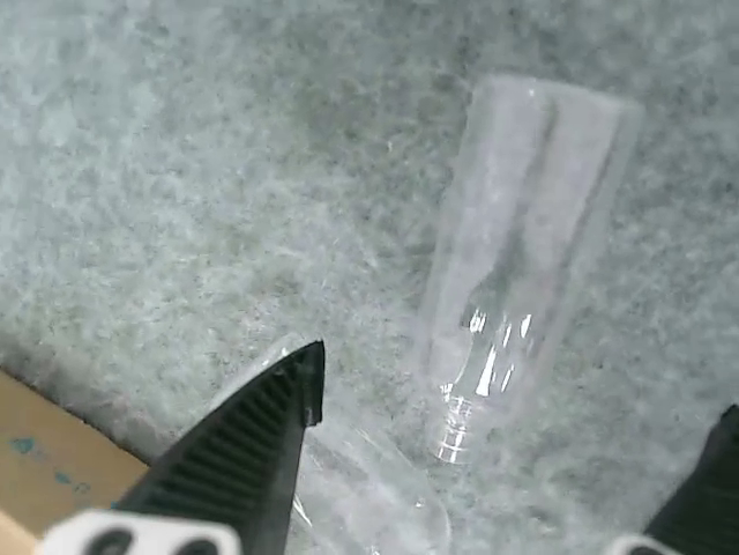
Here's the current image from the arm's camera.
[request] Measure the straight-line distance from the spot at pixel x=224, y=435 to the spot at pixel x=34, y=456. (Unit: centimeters) Roughly is fine.
[reply] Close to 15 cm.
[request] quick check: the spot at pixel x=223, y=512 or the spot at pixel x=425, y=479 closer to cam?
[reply] The spot at pixel x=223, y=512 is the nearer one.
[request] What is the distance between the camera and the spot at pixel x=412, y=349? (Unit: centimeters) Roughly is fine.
[reply] About 19 cm from the camera.
